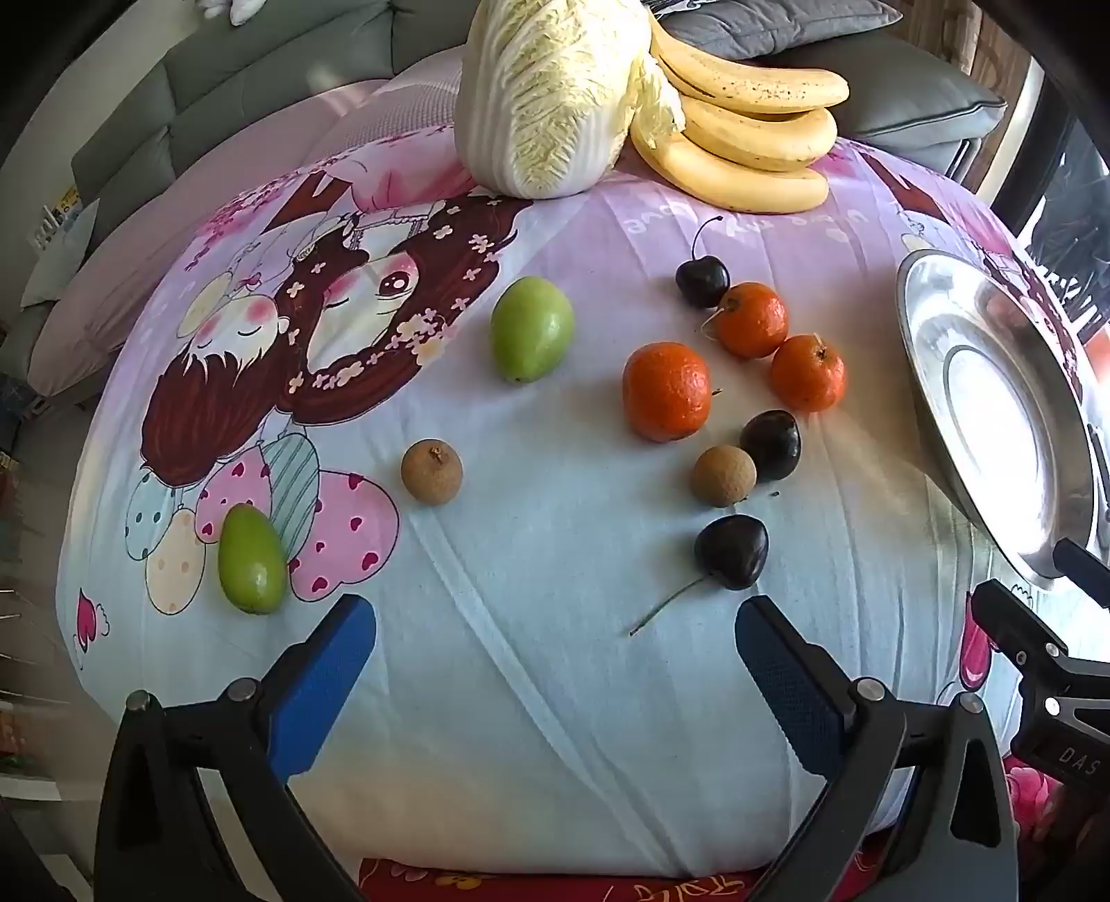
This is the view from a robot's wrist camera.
Q: where is the pale cabbage relative to the camera? answer as x, y, z in meters, using x right, y down, z forward.
A: -0.013, -0.193, 0.175
